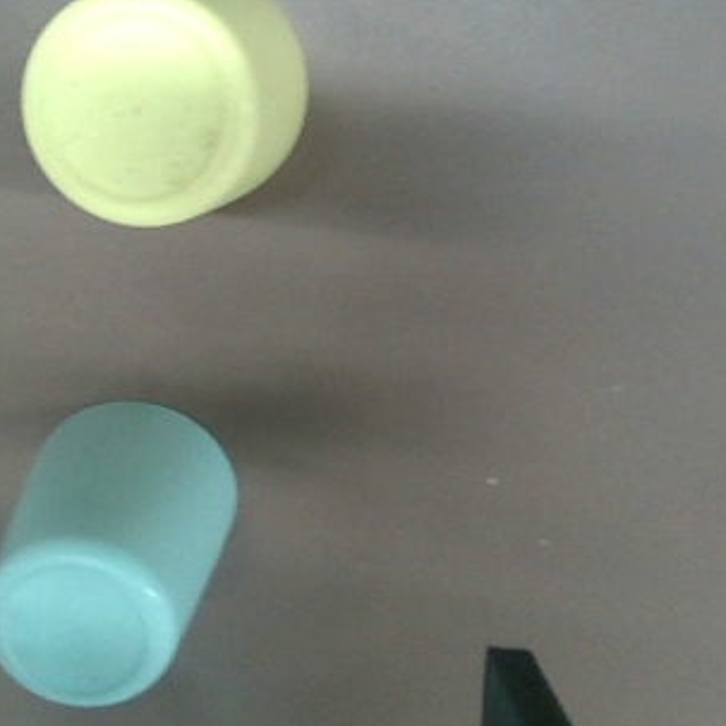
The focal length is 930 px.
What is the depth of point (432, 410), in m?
0.326
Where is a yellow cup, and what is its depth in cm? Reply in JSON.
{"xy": [166, 82], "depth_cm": 21.1}
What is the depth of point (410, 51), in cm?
28.9
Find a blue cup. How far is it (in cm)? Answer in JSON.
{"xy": [128, 501], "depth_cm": 27.7}
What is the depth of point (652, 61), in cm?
28.7
